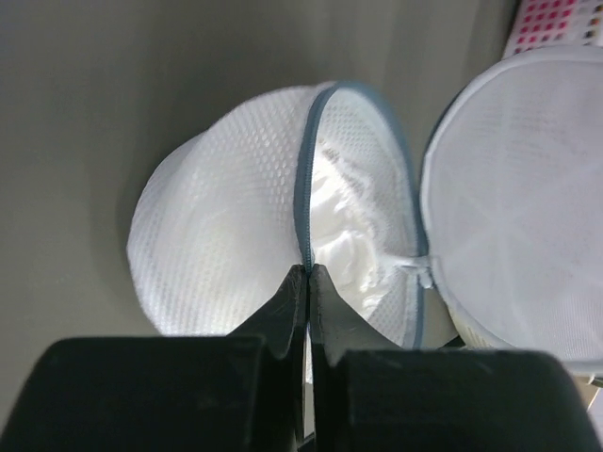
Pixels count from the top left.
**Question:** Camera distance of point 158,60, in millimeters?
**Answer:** It's 196 millimeters away.

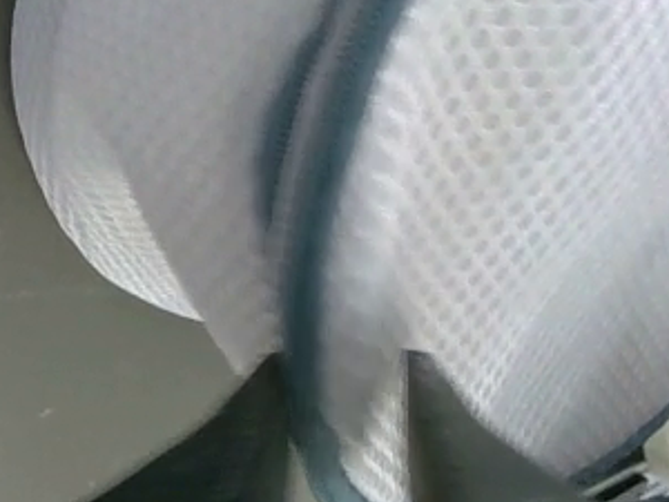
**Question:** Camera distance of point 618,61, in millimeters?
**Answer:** It's 140 millimeters away.

